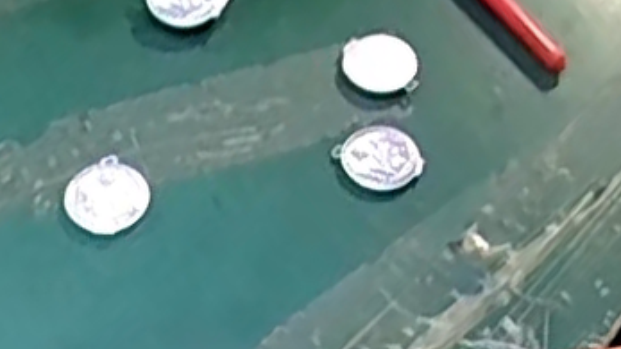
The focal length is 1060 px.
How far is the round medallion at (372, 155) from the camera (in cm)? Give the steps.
Edge pixels: (350, 181), (410, 137)
True size ≈ 2.9 cm
Size in the image = √((410 - 350)² + (181 - 137)²) = 74 px
Depth = focal length · true size / size in the image = 1060 · 2.9 / 74 = 41.5 cm
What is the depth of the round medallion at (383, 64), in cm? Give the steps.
Edge pixels: (339, 63), (418, 63)
True size ≈ 3.2 cm
Size in the image = 418 - 339 = 79 px
Depth = focal length · true size / size in the image = 1060 · 3.2 / 79 = 42.9 cm
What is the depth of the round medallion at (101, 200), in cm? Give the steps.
Edge pixels: (77, 227), (136, 169)
True size ≈ 3.0 cm
Size in the image = √((136 - 77)² + (227 - 169)²) = 83 px
Depth = focal length · true size / size in the image = 1060 · 3.0 / 83 = 38.3 cm
